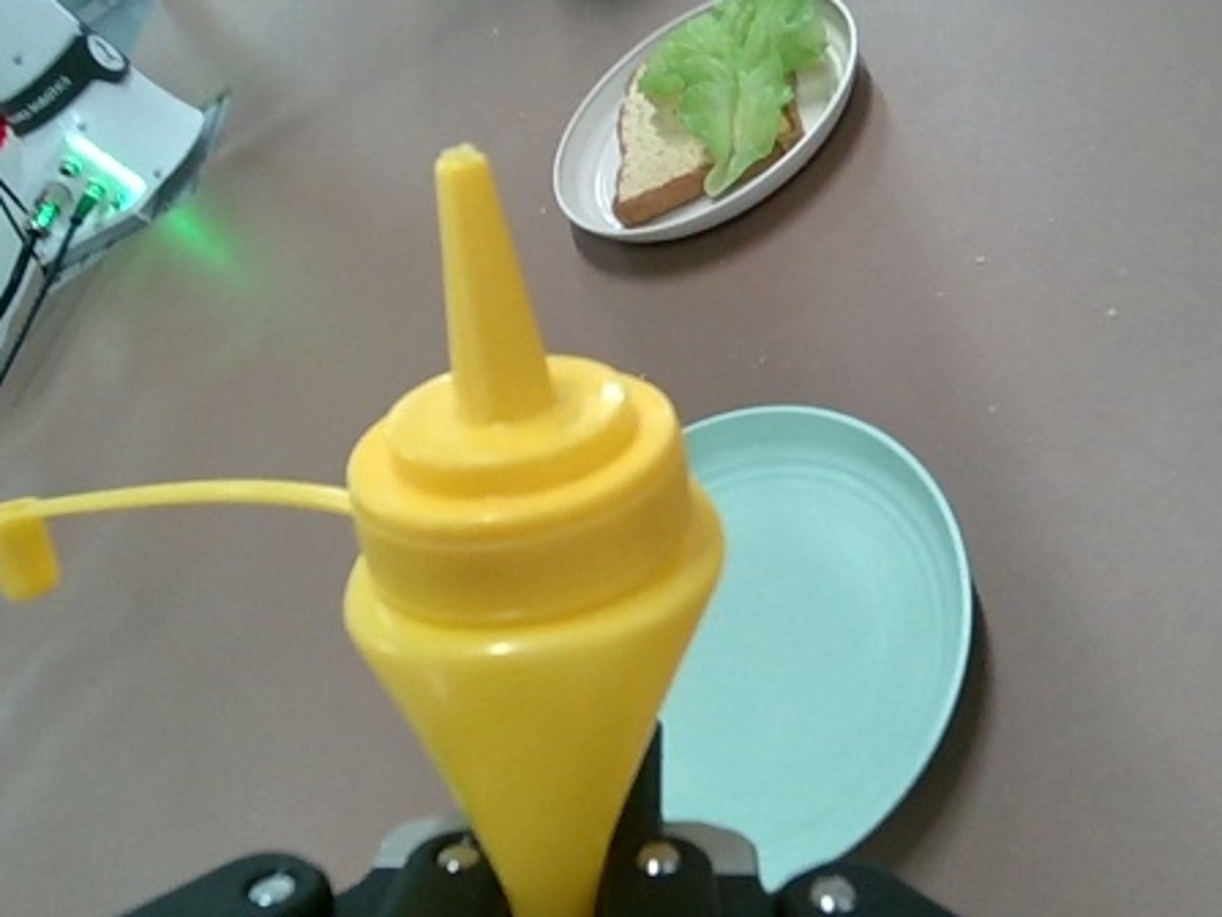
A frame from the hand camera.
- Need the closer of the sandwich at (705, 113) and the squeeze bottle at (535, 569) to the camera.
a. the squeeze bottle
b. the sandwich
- a.
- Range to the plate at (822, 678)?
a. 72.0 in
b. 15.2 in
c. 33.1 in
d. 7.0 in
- b.
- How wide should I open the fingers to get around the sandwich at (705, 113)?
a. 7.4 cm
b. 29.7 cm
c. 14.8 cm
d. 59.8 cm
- c.
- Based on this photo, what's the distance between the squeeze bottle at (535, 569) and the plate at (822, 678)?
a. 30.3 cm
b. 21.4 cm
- a.
